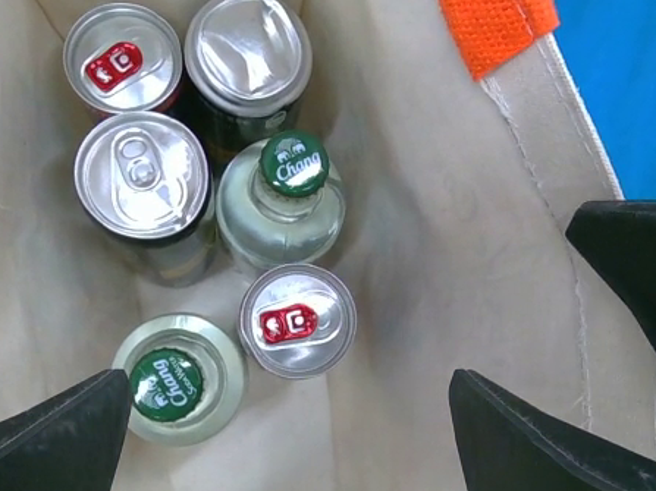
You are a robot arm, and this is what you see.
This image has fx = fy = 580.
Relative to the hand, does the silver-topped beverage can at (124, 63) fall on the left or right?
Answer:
Left
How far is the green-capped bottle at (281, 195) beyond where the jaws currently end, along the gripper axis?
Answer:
About 9.9 cm
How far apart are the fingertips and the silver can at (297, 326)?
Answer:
About 10.5 cm
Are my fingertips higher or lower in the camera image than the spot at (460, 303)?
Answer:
Lower
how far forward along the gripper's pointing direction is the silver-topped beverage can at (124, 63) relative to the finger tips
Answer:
About 16.5 cm
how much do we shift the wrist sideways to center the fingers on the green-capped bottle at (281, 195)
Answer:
0.6 cm to the left
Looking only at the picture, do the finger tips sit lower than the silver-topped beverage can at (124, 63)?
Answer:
Yes
